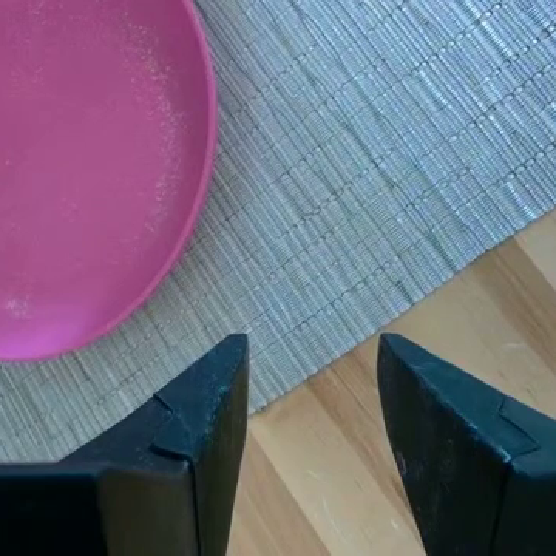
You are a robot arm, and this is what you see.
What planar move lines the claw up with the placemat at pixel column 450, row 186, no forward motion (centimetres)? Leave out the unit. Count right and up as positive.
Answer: [5.5, 2.1]
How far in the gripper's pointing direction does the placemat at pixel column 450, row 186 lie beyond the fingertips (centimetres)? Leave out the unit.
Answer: 9.5
